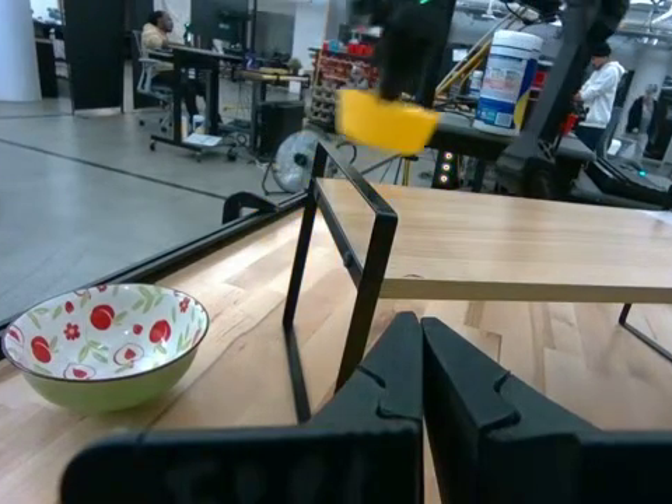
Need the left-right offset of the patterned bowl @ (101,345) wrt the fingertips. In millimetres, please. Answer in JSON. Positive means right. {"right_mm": -214}
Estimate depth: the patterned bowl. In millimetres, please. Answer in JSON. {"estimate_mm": 324}
